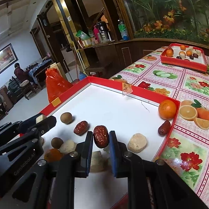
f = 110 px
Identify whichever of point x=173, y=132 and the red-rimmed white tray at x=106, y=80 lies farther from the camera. The red-rimmed white tray at x=106, y=80.
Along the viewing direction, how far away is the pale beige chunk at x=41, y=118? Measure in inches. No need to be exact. Approximately 6 inches.
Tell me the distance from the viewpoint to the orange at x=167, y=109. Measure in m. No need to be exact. Approximately 0.15 metres.
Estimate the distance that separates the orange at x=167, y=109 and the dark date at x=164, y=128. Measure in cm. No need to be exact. Approximately 3 centimetres.
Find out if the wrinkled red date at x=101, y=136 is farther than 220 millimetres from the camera No.
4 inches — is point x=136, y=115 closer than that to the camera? No.
